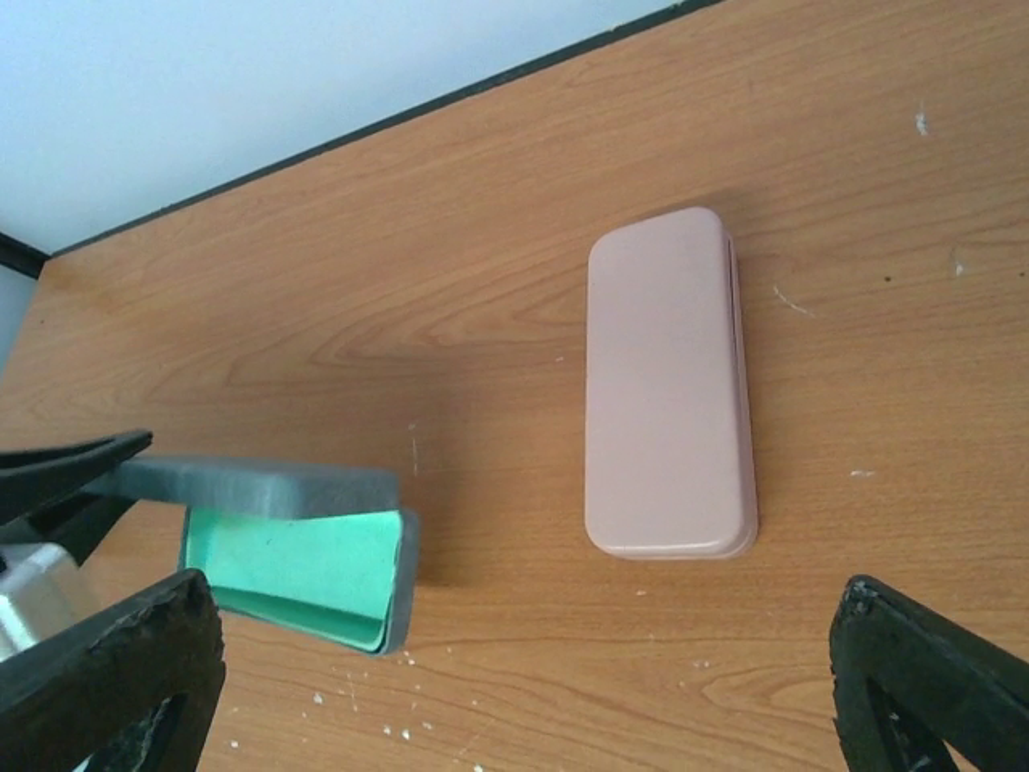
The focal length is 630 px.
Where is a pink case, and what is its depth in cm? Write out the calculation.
Location: (669, 457)
Edges: (587, 385), (744, 381)
Apparent size = sqrt((744 - 587)**2 + (385 - 381)**2) = 157 px
Actual size ~ 7.0 cm
Distance from the camera = focal length * actual size / apparent size = 630 * 7.0 / 157 = 28.1 cm
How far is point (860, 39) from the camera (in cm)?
32.8
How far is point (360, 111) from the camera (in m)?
0.54
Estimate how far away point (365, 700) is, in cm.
33.4
